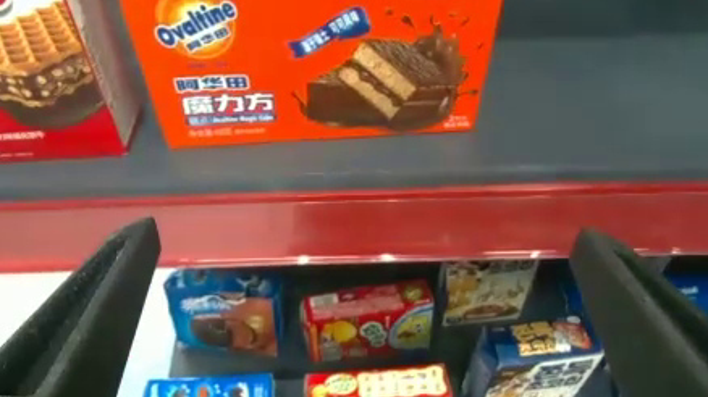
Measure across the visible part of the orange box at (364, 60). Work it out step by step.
Actual span: about 16.4 cm
Opposite edges: (139, 60), (488, 60)
Apparent span = 488 - 139 = 349 px
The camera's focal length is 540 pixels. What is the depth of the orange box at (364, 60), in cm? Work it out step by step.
Distance = focal length * actual span / apparent span = 540 * 16.4 / 349 = 25.4 cm
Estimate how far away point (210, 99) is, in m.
0.26
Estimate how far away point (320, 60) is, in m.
0.25
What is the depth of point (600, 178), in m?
0.27
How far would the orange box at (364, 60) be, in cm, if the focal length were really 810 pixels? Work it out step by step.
Distance = focal length * actual span / apparent span = 810 * 16.4 / 349 = 38.1 cm
